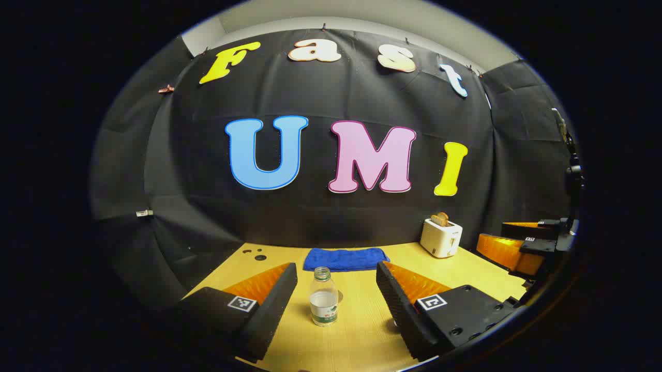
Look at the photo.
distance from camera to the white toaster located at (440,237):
0.565 meters
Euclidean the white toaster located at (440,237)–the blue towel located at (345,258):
0.420 meters
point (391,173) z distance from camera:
0.604 meters
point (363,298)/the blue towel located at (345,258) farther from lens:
the blue towel located at (345,258)
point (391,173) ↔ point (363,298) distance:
0.507 meters
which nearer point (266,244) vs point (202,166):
point (202,166)
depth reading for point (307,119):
0.532 meters
